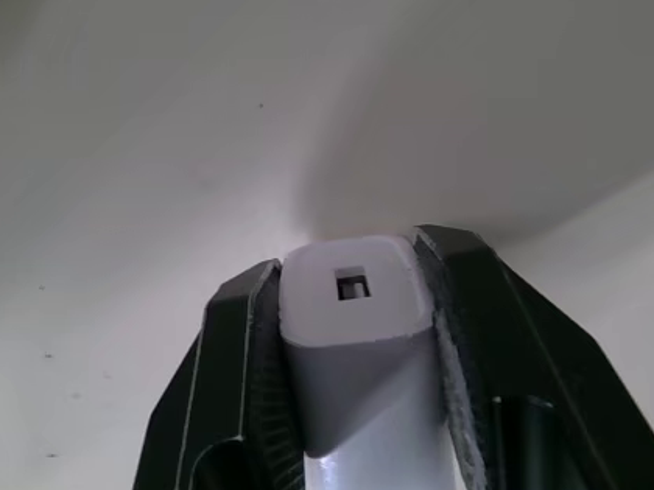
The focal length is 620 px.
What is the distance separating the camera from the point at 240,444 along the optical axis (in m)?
0.06

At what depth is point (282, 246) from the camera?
11.1 cm

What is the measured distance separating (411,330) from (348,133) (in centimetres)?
3.5

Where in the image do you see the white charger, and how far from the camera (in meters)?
(358,344), 0.079 meters

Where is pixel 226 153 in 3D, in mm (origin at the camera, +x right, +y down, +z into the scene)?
(-17, -16, 104)

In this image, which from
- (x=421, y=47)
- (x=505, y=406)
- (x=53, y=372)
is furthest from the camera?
(x=53, y=372)

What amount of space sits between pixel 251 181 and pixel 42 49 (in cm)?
4.2

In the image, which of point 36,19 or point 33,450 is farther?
point 33,450

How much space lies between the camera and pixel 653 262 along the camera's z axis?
9.9cm

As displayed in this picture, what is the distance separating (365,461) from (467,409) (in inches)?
0.90

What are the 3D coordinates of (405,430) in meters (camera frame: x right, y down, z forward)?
(0.011, 0.025, 0.085)

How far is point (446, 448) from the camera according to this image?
0.09 m

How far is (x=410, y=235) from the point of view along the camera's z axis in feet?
0.34

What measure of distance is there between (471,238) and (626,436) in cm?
3.2

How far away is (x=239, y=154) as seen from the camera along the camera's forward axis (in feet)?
0.34

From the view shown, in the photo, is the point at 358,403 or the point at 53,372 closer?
the point at 358,403

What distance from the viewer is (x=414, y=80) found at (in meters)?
0.09

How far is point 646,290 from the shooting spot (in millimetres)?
101
